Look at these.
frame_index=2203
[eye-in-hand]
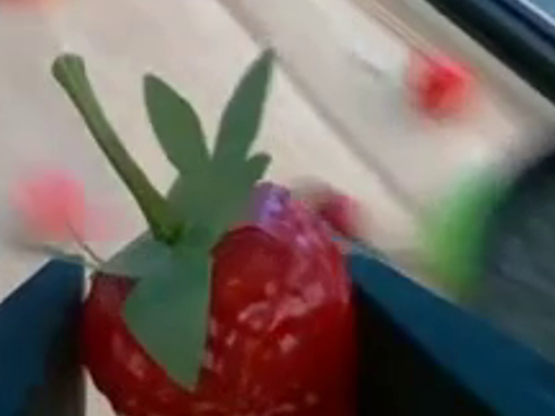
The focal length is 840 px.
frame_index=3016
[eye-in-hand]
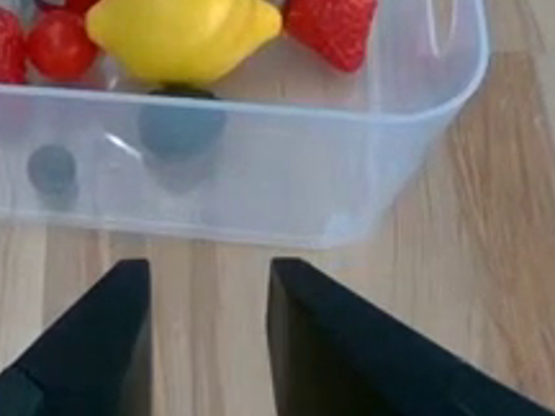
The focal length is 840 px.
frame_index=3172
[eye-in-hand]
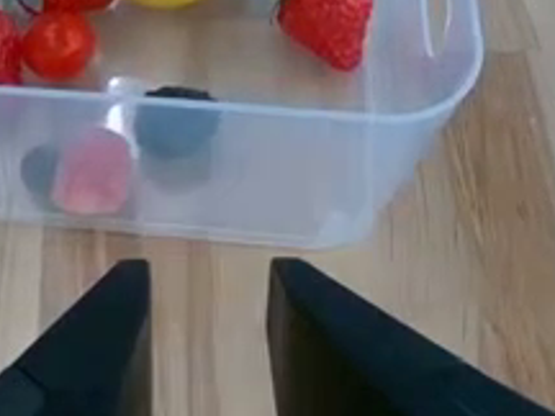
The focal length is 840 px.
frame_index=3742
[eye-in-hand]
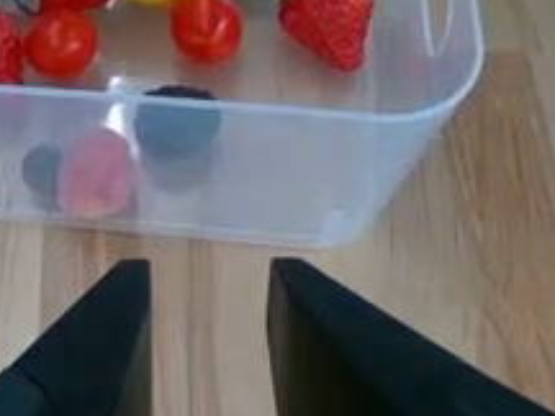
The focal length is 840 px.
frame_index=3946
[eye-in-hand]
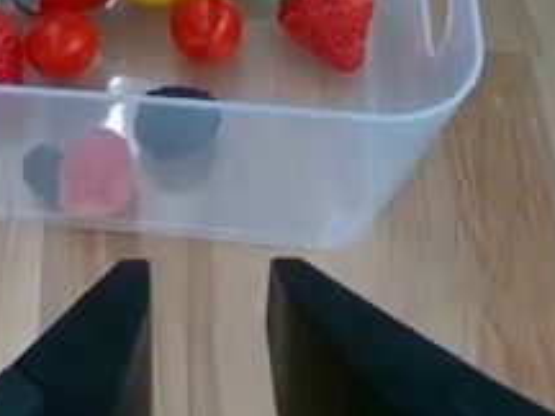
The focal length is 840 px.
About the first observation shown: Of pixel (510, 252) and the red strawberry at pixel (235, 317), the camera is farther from pixel (510, 252).
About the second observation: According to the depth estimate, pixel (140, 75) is 27.4 centimetres from the camera.
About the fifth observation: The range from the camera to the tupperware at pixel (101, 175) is 23.3 centimetres.
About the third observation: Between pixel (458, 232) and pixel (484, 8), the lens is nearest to pixel (458, 232).
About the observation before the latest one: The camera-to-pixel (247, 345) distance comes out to 25.2 centimetres.
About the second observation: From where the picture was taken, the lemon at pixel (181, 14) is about 26.2 centimetres away.
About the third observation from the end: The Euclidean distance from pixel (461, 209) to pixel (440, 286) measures 2.9 centimetres.
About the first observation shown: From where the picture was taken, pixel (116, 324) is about 9.0 centimetres away.
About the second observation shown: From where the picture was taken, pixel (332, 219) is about 25.6 centimetres away.
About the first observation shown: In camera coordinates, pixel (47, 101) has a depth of 40.6 centimetres.
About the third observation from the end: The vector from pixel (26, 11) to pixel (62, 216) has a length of 9.2 centimetres.
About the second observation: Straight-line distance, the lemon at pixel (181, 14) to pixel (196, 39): 1.0 centimetres.
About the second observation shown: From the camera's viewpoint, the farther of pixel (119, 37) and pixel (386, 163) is pixel (119, 37).
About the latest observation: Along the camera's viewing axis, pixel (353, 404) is 7.8 centimetres out.
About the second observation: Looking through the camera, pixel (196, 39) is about 26.3 centimetres away.
